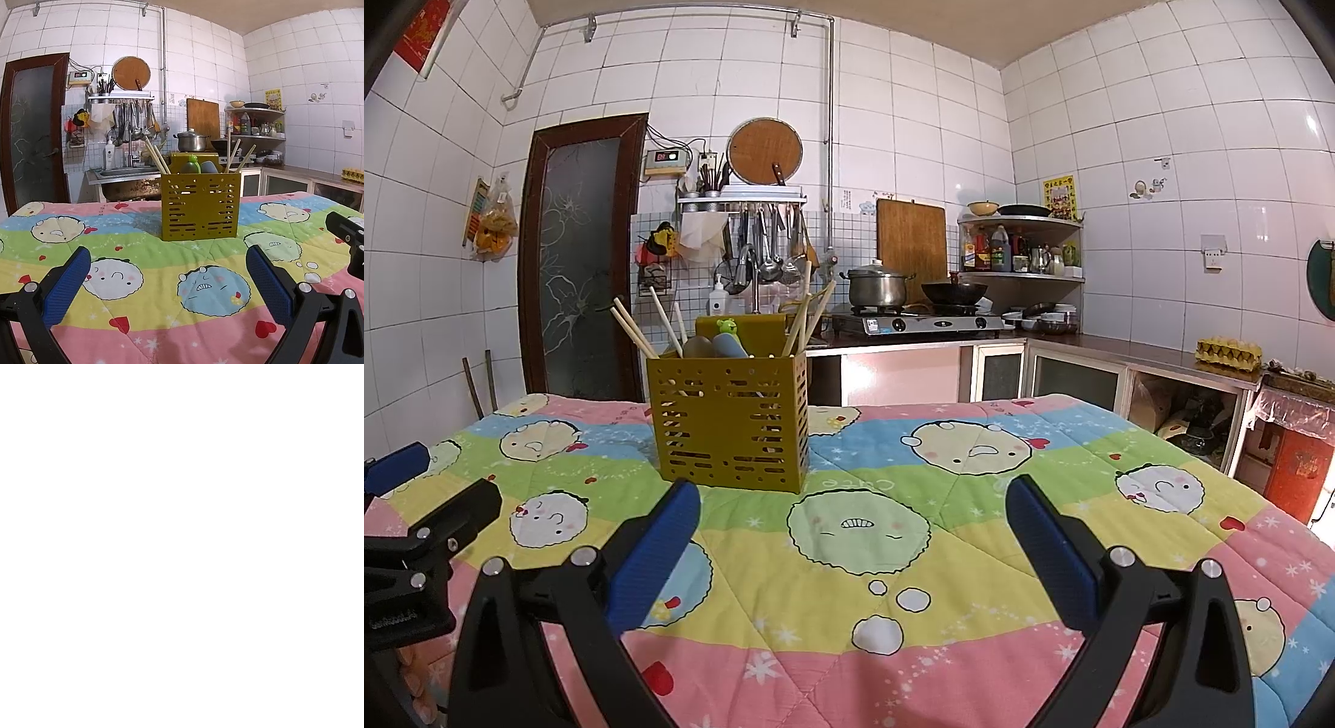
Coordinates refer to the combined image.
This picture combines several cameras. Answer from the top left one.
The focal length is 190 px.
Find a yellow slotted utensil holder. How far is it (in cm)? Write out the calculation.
Location: (199, 206)
Edge pixels: (161, 206), (239, 205)
Size in the image = √((239 − 161)² + (206 − 205)²) = 78 px
True size ≈ 15.0 cm
Distance from the camera = focal length × true size ÷ size in the image = 190 × 15.0 ÷ 78 = 36.5 cm
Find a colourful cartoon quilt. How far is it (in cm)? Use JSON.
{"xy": [112, 306], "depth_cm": 19.2}
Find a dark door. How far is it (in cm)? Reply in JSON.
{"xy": [34, 131], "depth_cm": 125.6}
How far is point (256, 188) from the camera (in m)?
1.69
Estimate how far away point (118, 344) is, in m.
0.14
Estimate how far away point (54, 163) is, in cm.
140.1
